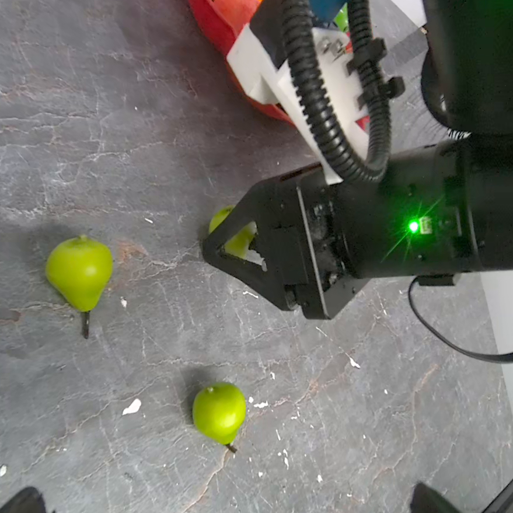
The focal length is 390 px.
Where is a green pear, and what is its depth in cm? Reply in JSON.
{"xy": [219, 402], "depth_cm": 22.3}
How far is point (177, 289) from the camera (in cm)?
24.9
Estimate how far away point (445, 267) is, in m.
0.173
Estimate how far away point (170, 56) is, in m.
0.288
